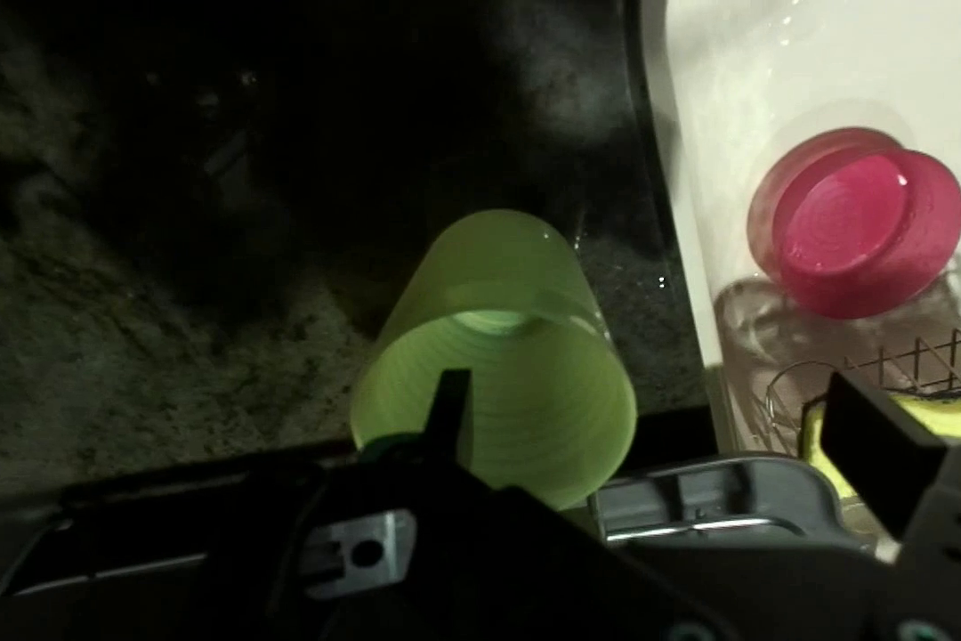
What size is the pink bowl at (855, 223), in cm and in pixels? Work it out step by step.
Actual size ≈ 13.2 cm
Opposite edges: (763, 183), (943, 267)
Apparent size = sqrt((943 - 763)^2 + (267 - 183)^2) = 199 px
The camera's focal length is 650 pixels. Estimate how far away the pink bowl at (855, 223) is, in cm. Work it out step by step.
Depth = focal length * actual size / apparent size = 650 * 13.2 / 199 = 43.1 cm
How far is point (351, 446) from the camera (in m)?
0.290
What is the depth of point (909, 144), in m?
0.442
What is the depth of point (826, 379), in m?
0.516
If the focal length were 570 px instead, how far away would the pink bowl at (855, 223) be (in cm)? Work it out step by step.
Depth = focal length * actual size / apparent size = 570 * 13.2 / 199 = 37.8 cm
